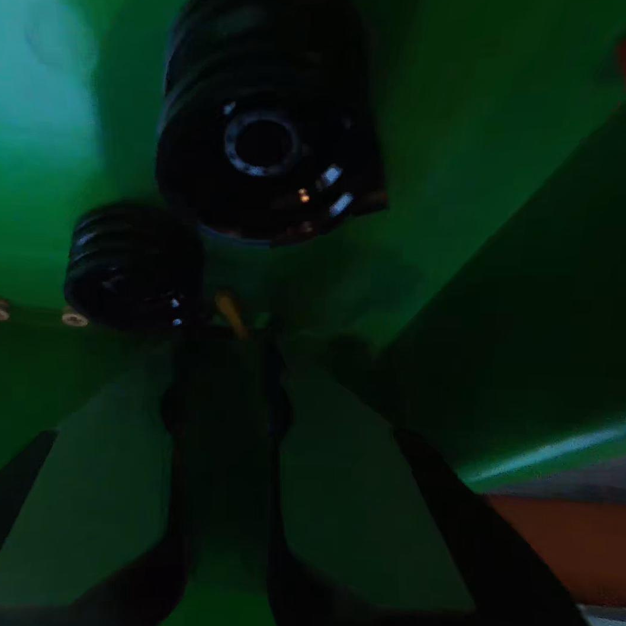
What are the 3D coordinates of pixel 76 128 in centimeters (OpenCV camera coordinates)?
(-4.2, -3.2, 8.3)

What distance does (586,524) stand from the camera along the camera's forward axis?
6.53 inches

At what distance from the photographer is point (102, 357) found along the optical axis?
0.458 feet

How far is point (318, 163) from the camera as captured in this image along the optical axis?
7.7cm

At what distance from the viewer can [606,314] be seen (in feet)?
0.291

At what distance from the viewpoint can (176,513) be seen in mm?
71

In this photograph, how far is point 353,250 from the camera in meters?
0.120

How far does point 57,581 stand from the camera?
56 millimetres

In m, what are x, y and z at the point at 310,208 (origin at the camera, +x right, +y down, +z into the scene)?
(-0.002, -0.016, 0.081)

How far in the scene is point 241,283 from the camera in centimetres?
12.9

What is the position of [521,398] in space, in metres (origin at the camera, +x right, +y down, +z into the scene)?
(0.041, 0.018, 0.104)

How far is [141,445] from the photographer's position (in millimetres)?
83

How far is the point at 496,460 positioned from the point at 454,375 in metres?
0.024

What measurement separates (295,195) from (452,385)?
0.226 feet
